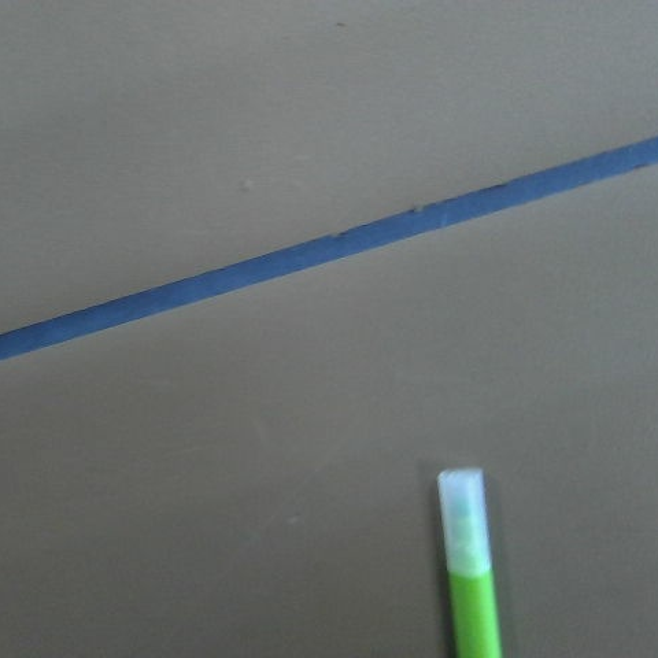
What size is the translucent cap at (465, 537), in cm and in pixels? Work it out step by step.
Real size: about 4.3 cm
Edge pixels: (459, 469), (469, 576)
Apparent size = sqrt((469 - 459)^2 + (576 - 469)^2) = 107 px
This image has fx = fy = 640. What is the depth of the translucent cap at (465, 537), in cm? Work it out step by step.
Depth = focal length * real size / apparent size = 640 * 4.3 / 107 = 25.7 cm
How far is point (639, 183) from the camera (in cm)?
24.8
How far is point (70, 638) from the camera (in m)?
0.253
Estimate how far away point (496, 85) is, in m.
0.248
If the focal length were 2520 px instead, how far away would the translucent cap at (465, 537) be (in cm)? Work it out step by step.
Depth = focal length * real size / apparent size = 2520 * 4.3 / 107 = 101.3 cm
